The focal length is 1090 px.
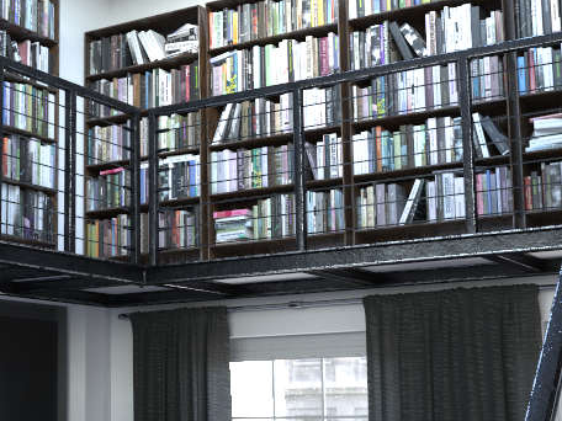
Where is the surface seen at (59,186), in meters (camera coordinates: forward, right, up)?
(6.49, -1.32, 0.14)

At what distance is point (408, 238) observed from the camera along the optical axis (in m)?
5.90

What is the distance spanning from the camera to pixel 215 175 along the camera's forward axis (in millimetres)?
6251

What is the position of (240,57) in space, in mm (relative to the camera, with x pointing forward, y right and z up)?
(6294, -232, 878)

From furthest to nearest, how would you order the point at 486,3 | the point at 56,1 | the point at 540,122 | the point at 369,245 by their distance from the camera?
1. the point at 56,1
2. the point at 486,3
3. the point at 540,122
4. the point at 369,245

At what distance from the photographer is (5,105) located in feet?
18.8

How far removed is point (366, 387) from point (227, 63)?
2.01m

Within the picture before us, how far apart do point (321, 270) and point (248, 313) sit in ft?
4.24

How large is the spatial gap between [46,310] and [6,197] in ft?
3.24

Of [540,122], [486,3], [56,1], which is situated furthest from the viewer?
[56,1]

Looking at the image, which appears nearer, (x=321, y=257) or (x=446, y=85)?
(x=321, y=257)

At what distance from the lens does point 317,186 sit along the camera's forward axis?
603 cm

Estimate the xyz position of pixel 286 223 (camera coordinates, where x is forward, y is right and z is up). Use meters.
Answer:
(5.99, 0.03, -0.07)

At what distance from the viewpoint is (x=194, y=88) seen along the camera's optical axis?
6.41 meters

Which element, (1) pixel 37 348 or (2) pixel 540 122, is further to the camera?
(1) pixel 37 348

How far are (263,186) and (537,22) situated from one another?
169cm

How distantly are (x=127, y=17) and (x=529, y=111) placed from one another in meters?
2.79

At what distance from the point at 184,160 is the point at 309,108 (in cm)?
84

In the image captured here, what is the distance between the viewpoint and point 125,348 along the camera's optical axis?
22.0ft

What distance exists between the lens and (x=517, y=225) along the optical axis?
5.37 metres

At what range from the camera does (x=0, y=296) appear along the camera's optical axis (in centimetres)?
594

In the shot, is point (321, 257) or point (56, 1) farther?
point (56, 1)

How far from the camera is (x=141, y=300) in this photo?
21.7 feet
